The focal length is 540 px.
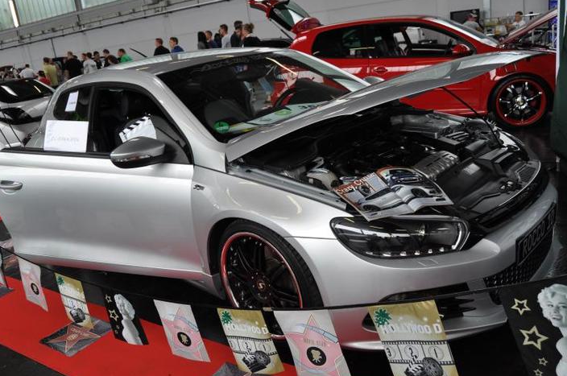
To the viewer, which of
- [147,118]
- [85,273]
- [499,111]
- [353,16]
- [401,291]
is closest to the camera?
[401,291]

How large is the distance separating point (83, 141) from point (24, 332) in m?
1.15

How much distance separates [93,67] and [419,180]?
14468mm

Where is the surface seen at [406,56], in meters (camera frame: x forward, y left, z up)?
(6.29, -1.42, 1.52)

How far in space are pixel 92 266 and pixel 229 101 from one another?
1.29 m

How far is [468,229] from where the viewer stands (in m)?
2.12

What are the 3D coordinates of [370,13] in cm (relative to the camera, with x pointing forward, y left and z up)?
(1530, -246, 493)

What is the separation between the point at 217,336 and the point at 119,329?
1.73 ft

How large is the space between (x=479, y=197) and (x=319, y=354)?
3.43 ft

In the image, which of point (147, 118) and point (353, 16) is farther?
point (353, 16)

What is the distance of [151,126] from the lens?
2881mm

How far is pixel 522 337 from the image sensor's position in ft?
5.15

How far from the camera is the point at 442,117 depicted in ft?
10.8

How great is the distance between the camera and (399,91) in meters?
2.26

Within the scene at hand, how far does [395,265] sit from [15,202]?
2.54 metres

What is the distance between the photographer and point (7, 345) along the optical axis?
296 cm

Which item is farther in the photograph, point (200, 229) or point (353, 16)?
point (353, 16)

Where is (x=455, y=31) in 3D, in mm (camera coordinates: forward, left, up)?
(6142, -1938, 1763)

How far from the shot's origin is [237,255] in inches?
99.8

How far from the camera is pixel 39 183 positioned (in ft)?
10.6

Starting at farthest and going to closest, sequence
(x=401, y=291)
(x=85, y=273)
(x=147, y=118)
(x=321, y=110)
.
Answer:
(x=85, y=273) → (x=147, y=118) → (x=321, y=110) → (x=401, y=291)

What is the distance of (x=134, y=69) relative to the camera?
10.1 ft
